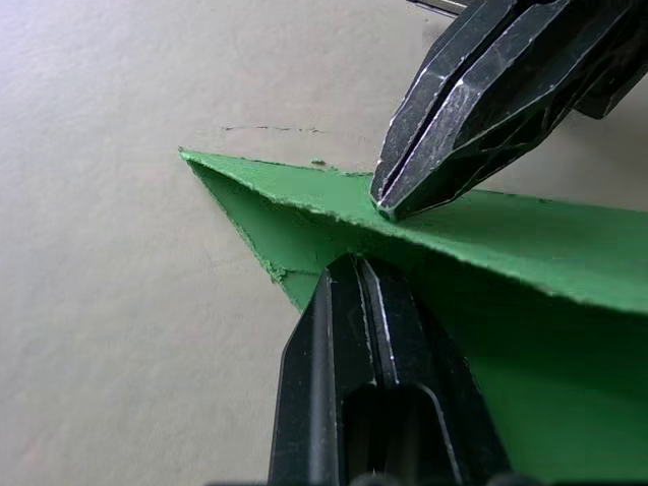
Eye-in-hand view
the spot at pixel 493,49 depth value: 8.1 cm
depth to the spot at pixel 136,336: 9.2 cm
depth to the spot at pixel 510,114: 7.8 cm
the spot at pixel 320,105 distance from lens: 13.2 cm
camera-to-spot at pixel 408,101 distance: 8.9 cm
